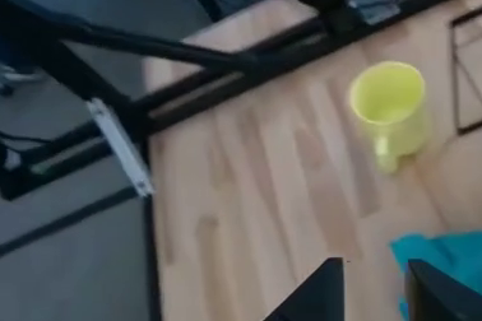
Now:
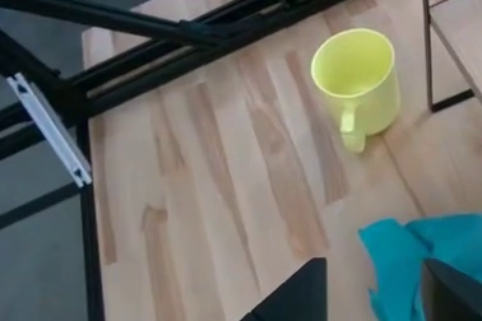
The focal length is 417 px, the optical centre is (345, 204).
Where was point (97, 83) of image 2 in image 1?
[157, 104]
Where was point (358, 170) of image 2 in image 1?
[390, 187]
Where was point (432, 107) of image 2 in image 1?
[459, 131]
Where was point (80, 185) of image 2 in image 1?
[143, 195]
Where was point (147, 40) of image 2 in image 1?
[202, 68]
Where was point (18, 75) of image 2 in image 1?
[96, 100]
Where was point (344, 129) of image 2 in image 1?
[379, 152]
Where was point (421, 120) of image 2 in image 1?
[448, 143]
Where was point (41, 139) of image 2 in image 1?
[111, 153]
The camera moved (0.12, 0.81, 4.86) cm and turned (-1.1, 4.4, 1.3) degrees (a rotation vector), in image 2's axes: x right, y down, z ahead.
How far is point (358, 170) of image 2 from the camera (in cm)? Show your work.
Same point in image 1: (390, 187)
Lens distortion: small
Without the rotation = (390, 187) rotated by (1.1, -4.4, -1.3) degrees = (357, 178)
Disparity in y = 178 − 170 = 8 px, too small to triangulate
Estimated depth ≈ 47.2 cm
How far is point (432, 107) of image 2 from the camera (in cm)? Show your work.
Same point in image 1: (459, 131)
Lens distortion: small
Without the rotation = (459, 131) rotated by (1.1, -4.4, -1.3) degrees = (424, 122)
Disparity in y = 122 − 107 = 15 px
Pixels from centre = 122 − 204 = -82 px
Depth = (focal length × move down − pixels from centre × move ahead) / disparity = (417 × 0.81 − (-82) × 4.86) / 15 = (337.77 − (-398.52)) / 15 = 736.29 / 15 = 49.1 cm
